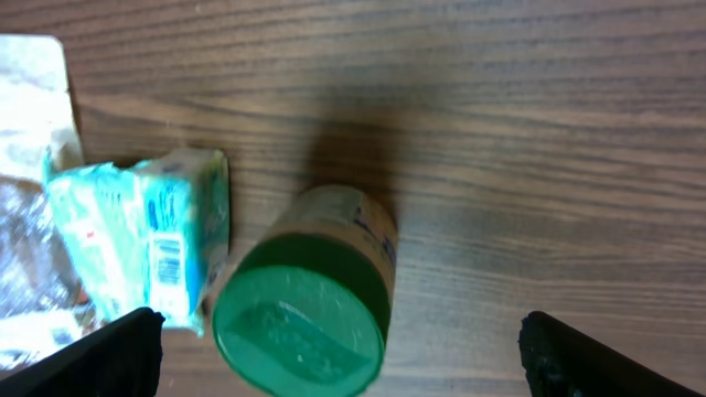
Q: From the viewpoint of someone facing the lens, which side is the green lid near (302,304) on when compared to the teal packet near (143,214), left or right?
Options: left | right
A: left
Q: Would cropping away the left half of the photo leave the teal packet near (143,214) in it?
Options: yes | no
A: no
